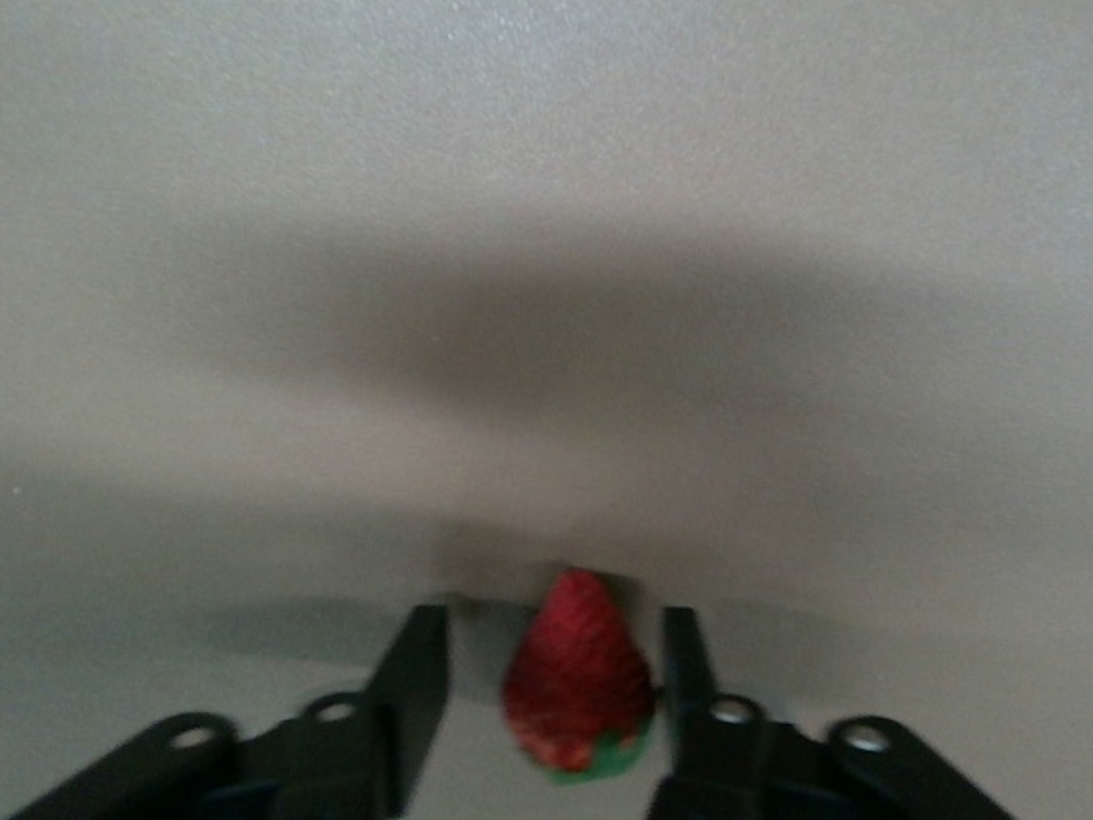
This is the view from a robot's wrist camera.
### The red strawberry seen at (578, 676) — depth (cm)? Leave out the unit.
13.9

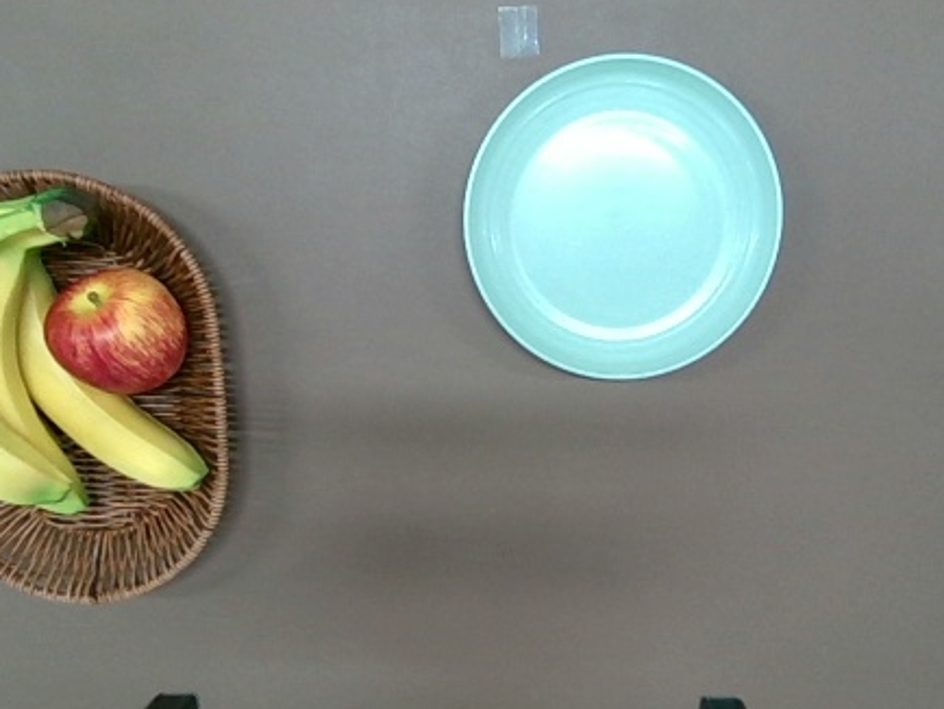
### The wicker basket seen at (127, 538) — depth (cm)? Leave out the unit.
56.9

